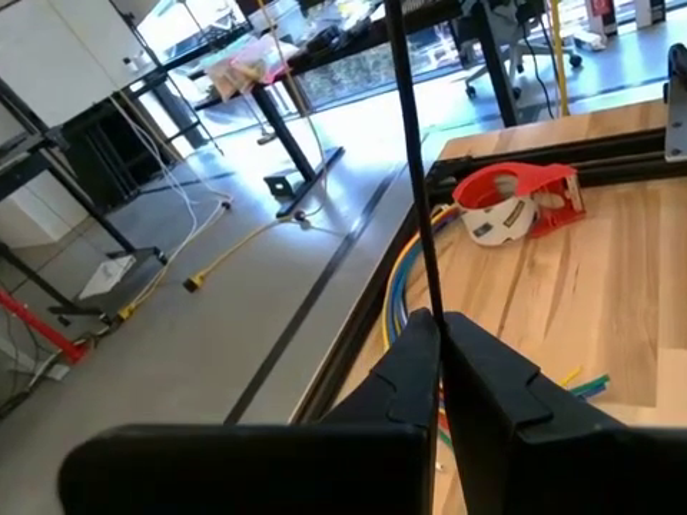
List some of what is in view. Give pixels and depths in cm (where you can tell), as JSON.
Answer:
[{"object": "wire", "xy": [400, 292]}, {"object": "red tape dispenser", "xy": [513, 203], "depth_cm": 47.4}]

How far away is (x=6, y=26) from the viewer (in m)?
3.555

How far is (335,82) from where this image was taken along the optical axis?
150.88 inches

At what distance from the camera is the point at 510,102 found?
2.098 m

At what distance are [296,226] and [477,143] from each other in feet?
7.069

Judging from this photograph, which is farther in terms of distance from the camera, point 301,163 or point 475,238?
point 301,163

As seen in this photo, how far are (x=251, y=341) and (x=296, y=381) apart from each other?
1.415 ft

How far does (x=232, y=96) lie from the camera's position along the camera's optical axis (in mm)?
2348

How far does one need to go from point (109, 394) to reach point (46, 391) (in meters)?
0.609

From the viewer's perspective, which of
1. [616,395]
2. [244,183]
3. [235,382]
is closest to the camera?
[616,395]

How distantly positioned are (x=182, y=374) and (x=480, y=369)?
2.303 meters

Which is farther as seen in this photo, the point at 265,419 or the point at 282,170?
the point at 282,170

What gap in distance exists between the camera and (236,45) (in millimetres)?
2322

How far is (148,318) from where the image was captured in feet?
9.209

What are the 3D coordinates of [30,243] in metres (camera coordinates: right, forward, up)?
(-2.860, 4.517, 0.124)

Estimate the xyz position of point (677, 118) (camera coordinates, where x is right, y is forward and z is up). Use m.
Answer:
(0.371, 0.479, 0.156)

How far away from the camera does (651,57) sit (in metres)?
2.320

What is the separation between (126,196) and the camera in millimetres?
4597
